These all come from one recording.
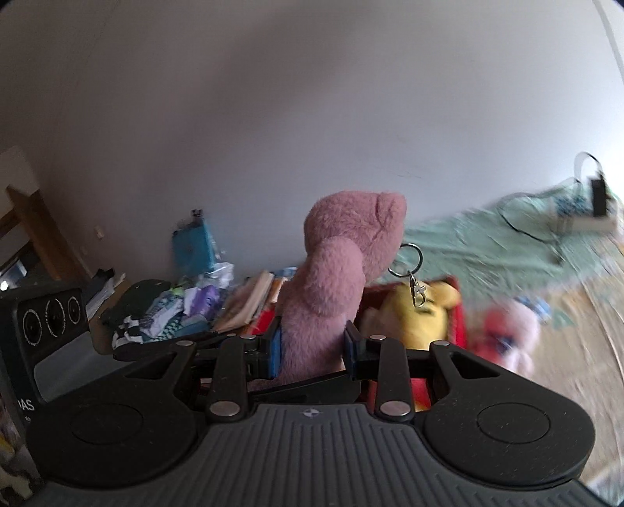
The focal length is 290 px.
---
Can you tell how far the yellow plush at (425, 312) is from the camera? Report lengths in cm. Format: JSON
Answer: {"estimate_cm": 24.8}
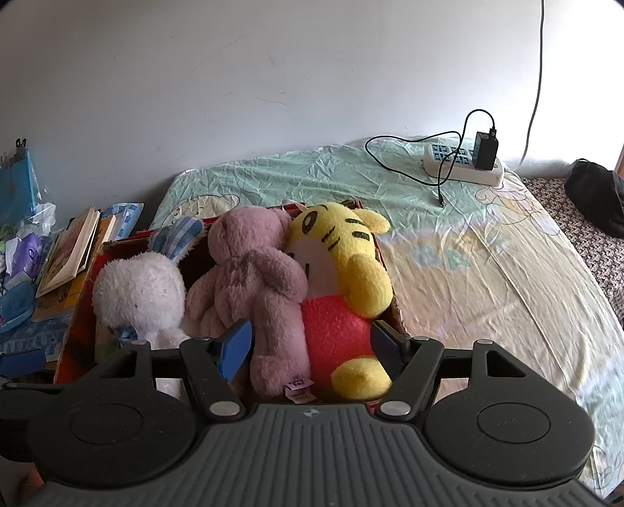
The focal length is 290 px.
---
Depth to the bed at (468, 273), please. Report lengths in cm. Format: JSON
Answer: {"estimate_cm": 35.7}
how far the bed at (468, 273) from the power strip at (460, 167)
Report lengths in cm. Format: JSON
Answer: {"estimate_cm": 23.5}
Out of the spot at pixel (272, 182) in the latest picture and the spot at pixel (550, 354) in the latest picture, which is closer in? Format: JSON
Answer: {"estimate": "spot at pixel (550, 354) in the latest picture"}
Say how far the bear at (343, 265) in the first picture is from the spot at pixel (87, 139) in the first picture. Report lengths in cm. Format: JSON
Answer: {"estimate_cm": 153.0}
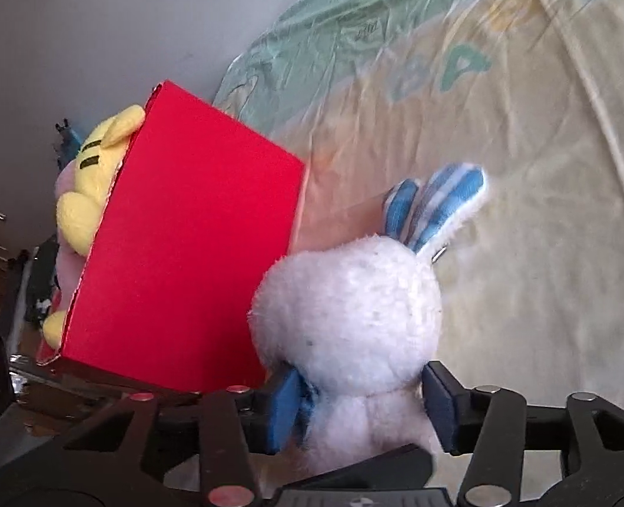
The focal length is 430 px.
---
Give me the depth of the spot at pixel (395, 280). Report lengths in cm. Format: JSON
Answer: {"estimate_cm": 12.5}
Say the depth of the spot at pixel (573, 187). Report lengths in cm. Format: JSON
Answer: {"estimate_cm": 14.9}
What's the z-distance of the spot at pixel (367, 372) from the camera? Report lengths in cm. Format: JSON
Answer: {"estimate_cm": 12.0}
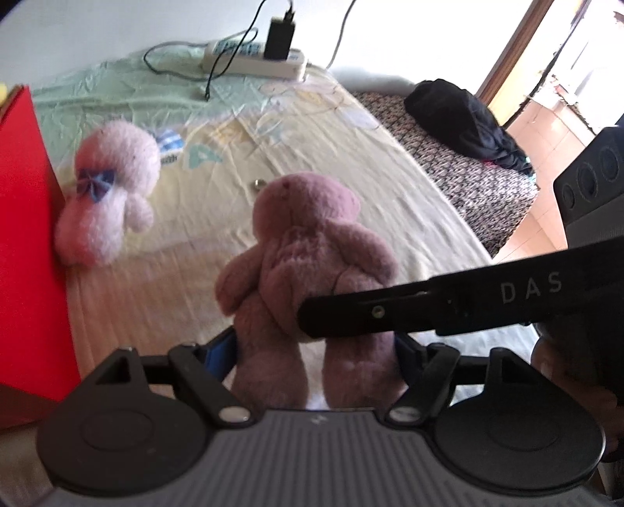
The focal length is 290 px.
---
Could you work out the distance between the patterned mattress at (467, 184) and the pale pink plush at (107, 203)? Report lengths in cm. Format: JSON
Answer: {"estimate_cm": 69.6}
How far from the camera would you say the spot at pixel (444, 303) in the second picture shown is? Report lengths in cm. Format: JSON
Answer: {"estimate_cm": 33.0}
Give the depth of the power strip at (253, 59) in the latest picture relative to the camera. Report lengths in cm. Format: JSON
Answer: {"estimate_cm": 35.3}
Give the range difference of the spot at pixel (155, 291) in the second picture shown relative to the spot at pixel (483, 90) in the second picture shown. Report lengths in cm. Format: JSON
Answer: {"estimate_cm": -36.6}
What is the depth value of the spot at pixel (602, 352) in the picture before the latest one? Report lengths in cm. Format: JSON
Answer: {"estimate_cm": 11.7}
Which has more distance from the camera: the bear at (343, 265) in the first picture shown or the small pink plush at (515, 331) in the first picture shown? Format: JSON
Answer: {"estimate": "small pink plush"}
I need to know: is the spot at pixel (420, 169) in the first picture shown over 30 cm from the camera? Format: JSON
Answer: {"estimate": true}
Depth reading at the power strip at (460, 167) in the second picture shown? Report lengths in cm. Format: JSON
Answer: {"estimate_cm": 48.1}
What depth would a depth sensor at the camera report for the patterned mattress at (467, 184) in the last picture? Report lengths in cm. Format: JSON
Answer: {"estimate_cm": 62.2}
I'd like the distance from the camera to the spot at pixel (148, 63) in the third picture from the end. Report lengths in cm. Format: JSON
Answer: {"estimate_cm": 43.4}
